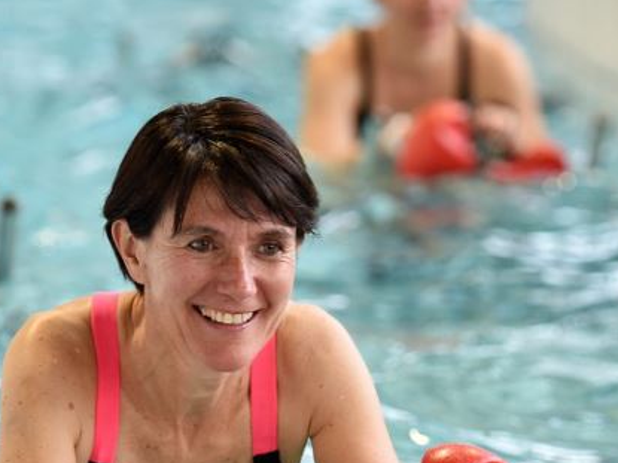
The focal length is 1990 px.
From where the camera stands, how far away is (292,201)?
2582mm

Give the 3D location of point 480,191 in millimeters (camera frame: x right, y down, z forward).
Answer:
(534, -125, 6206)

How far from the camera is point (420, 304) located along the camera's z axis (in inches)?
211

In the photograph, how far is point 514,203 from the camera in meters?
6.23

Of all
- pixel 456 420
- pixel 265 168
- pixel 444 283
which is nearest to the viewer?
pixel 265 168

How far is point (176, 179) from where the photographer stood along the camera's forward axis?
2566mm

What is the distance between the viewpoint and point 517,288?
5.52 m

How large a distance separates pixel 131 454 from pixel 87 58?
641cm

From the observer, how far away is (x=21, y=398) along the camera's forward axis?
2753mm

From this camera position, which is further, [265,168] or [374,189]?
[374,189]

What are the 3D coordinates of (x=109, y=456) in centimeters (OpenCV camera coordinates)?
(-29, 32, 285)

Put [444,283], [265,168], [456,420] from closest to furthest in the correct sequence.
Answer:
[265,168] → [456,420] → [444,283]

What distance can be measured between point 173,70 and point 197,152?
5918 mm

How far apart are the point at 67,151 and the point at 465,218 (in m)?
1.85

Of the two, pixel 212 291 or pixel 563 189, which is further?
pixel 563 189

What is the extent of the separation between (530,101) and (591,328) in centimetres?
159

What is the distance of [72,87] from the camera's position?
8.36 meters

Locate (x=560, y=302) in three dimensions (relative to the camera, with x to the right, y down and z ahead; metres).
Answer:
(0.68, 0.19, 5.38)

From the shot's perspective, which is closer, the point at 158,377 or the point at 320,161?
the point at 158,377

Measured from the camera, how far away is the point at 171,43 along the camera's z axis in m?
9.42

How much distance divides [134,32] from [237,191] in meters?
7.39

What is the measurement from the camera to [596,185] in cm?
660

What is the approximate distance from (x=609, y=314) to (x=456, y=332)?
47 cm
